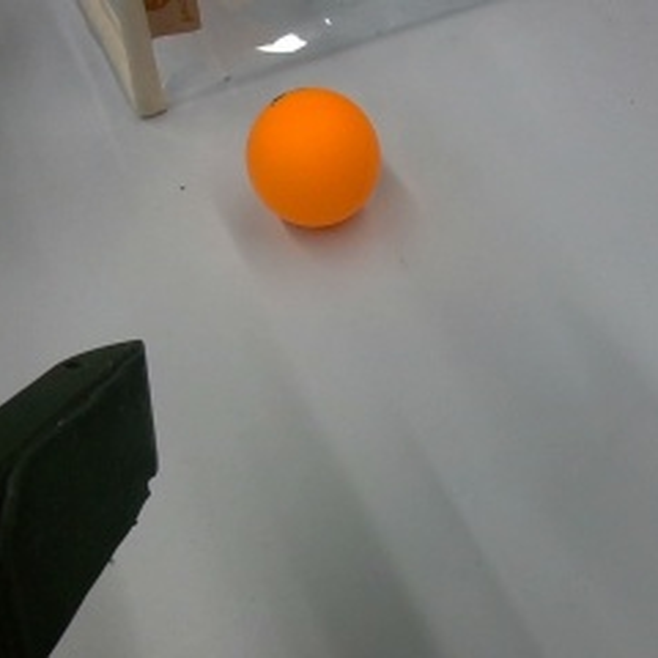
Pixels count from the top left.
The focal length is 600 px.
What width must the gripper clear to close on the orange ball at pixel column 313, row 143, in millimetres? Just the number.
Answer: 38
how far away is the orange ball at pixel column 313, row 143 from the camera in this shot
Use millimetres. Just the number.
Answer: 162
